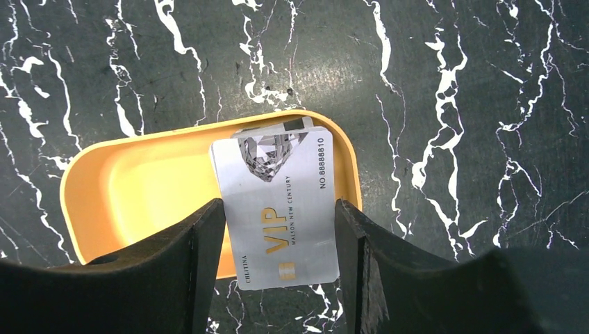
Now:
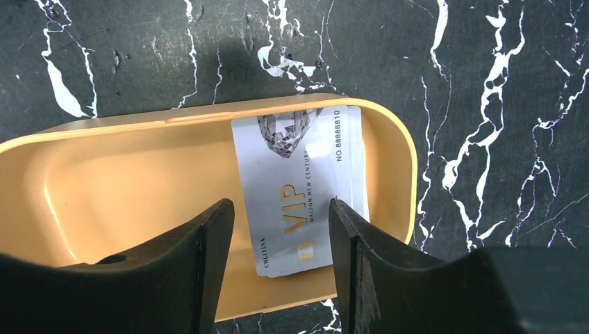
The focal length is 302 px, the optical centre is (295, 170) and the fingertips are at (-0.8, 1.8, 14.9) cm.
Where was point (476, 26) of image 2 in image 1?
[417, 51]
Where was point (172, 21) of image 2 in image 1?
[189, 73]
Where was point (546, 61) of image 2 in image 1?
[493, 72]
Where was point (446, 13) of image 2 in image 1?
[389, 44]
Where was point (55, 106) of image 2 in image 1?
[120, 131]
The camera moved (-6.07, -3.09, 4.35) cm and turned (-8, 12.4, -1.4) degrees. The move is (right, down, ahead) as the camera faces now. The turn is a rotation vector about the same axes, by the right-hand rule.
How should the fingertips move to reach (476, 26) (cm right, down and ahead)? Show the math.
Same point in image 1: (417, 51)
Lens distortion: small
With the camera's turn undone = (417, 51) rotated by (8, -12.4, 1.4) degrees = (355, 11)
Parallax in x = 355 − 476 = -121 px
Pixels from centre = 355 − 295 = 60 px
Depth = (focal length × move right − pixels from centre × move ahead) ÷ parallax = (302 × (-6.07) − 60 × 4.35) ÷ (-121) = (-1833.14 − 261) ÷ (-121) = -2094.14 ÷ (-121) = 17.3 cm
Right of the camera = (x − centre x) × depth ÷ focal length = (476 − 295) × 17.3 ÷ 302 = 10.4 cm
Down from the camera = (y − centre y) × depth ÷ focal length = (26 − 170) × 17.3 ÷ 302 = -8.2 cm
From the fingertips = (right, down, depth) − fingertips = (10.4, -8.2, 17.3) − (-0.8, 1.8, 14.9) = (11.2, -10.0, 2.4) cm
Between the fingers? no
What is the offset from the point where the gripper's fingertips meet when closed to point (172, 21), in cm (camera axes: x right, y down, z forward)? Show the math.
Same point in image 1: (189, 73)
Lens distortion: small
With the camera's turn undone = (189, 73) rotated by (8, -12.4, 1.4) degrees = (102, 5)
Parallax in x = 102 − 172 = -70 px
Pixels from centre = 102 − 295 = -193 px
Depth = (focal length × move right − pixels from centre × move ahead) ÷ parallax = (302 × (-6.07) − (-193) × 4.35) ÷ (-70) = (-1833.14 − (-839.55)) ÷ (-70) = -993.59 ÷ (-70) = 14.2 cm
Right of the camera = (x − centre x) × depth ÷ focal length = (172 − 295) × 14.2 ÷ 302 = -5.8 cm
Down from the camera = (y − centre y) × depth ÷ focal length = (21 − 170) × 14.2 ÷ 302 = -7.0 cm
From the fingertips = (right, down, depth) − fingertips = (-5.8, -7.0, 14.2) − (-0.8, 1.8, 14.9) = (-5.0, -8.8, -0.7) cm
Between the fingers? no
